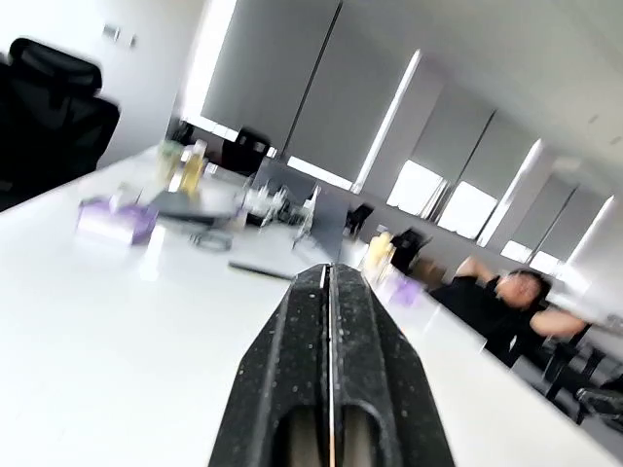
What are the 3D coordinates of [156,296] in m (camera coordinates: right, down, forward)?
(-0.267, 0.070, 0.476)

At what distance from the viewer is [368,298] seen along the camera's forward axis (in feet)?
0.236

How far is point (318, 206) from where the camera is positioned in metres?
1.192

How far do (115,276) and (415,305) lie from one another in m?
0.811

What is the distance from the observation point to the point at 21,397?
0.866ft

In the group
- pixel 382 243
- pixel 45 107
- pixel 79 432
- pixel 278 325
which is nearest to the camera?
pixel 278 325

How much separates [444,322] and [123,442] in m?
0.896

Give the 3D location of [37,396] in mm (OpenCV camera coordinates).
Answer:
(-266, 134, 272)

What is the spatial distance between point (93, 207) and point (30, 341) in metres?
0.312

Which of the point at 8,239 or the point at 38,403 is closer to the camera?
the point at 38,403

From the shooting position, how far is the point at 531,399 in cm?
68.5

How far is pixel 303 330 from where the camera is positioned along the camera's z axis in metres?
0.064

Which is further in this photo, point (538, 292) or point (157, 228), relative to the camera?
point (538, 292)

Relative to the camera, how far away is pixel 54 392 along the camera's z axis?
28.2cm

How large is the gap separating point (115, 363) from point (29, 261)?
239 millimetres

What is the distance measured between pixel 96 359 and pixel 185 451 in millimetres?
151

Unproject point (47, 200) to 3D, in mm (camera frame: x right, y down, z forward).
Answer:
(-575, -109, 616)

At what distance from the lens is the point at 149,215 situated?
627mm

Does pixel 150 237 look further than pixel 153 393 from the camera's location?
Yes

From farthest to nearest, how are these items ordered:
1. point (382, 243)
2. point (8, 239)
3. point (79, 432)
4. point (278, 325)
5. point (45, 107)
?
point (45, 107), point (382, 243), point (8, 239), point (79, 432), point (278, 325)

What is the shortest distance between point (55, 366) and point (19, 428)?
7.5 centimetres

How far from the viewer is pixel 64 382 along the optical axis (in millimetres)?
295

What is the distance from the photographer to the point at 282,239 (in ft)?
3.563
